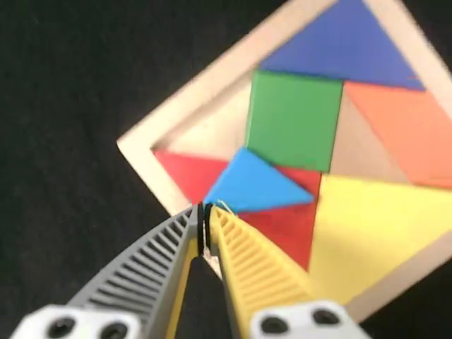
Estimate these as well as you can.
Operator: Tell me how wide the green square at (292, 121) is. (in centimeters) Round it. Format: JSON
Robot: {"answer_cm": 4}
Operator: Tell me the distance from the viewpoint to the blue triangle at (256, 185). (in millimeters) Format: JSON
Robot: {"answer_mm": 128}
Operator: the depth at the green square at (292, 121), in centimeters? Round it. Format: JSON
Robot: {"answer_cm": 13}
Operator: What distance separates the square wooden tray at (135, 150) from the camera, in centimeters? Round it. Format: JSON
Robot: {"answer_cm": 14}
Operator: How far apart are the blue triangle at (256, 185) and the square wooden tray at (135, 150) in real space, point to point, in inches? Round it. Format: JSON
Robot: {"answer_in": 2}
